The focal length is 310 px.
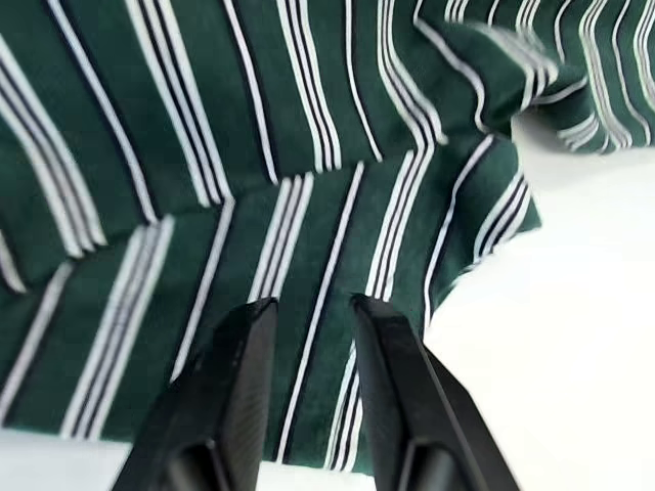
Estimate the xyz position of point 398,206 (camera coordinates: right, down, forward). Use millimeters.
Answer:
(34, -28, 146)

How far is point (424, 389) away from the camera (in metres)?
0.061

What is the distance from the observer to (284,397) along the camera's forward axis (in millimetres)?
130

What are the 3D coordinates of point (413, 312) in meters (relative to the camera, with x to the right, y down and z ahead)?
(0.042, 0.022, 0.146)

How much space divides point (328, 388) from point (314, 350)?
0.055 ft

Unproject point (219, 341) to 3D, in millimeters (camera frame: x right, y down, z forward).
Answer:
(-24, 17, 71)

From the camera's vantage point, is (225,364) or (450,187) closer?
(225,364)

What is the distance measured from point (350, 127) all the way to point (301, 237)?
0.056m

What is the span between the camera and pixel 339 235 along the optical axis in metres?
0.139

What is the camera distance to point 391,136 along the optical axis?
14.7 centimetres

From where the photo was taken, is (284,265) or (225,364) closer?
(225,364)

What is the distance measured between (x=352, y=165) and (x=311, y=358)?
0.088 m

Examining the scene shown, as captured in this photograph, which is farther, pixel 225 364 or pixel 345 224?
pixel 345 224

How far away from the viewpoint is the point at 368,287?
0.140 meters

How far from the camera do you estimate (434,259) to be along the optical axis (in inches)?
5.95

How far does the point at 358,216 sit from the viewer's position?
0.463 feet

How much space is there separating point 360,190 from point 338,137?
0.084 feet

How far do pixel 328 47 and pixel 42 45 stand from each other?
106mm

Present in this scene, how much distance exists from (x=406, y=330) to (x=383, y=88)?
124mm

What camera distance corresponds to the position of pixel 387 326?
0.241 feet

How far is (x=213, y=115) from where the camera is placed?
121 millimetres
